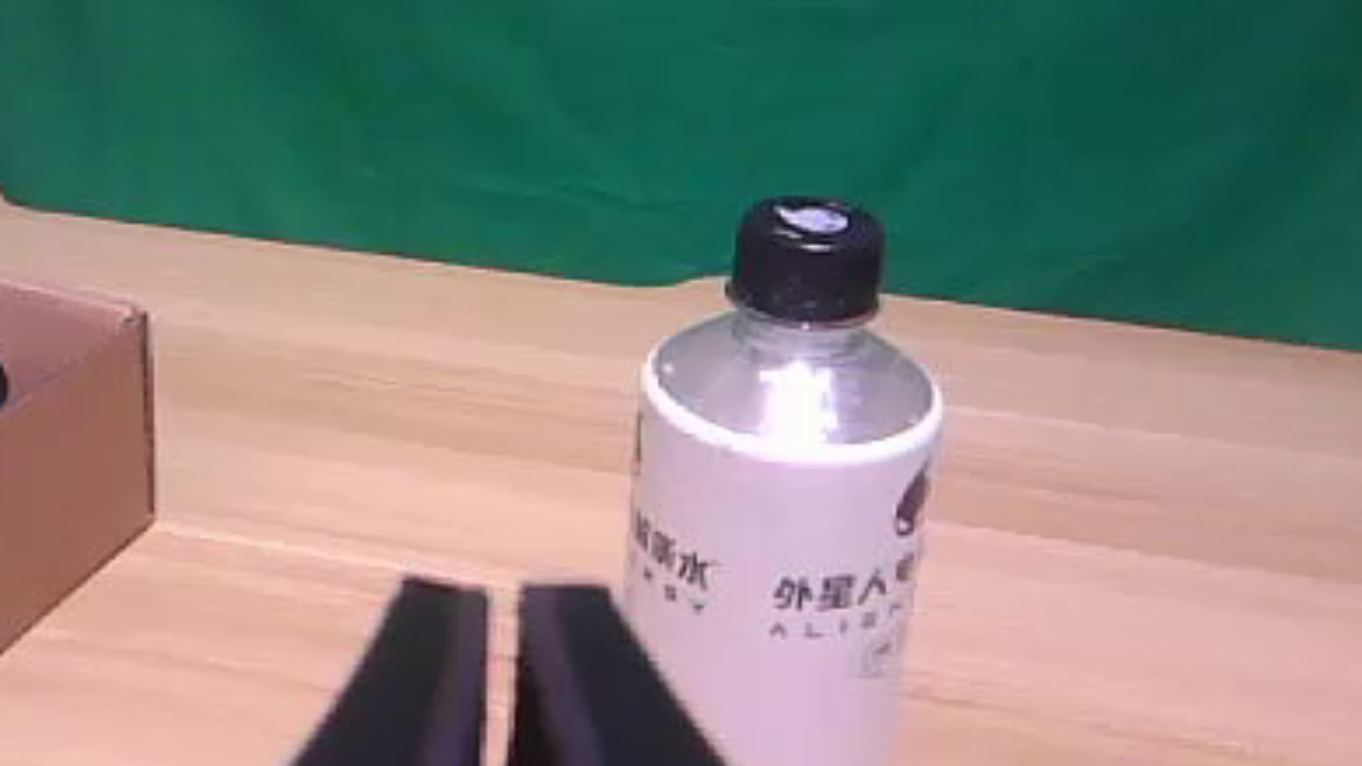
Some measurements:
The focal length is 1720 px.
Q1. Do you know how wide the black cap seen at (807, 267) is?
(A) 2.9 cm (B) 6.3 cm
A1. (A)

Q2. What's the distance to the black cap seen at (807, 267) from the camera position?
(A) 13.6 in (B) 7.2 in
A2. (A)

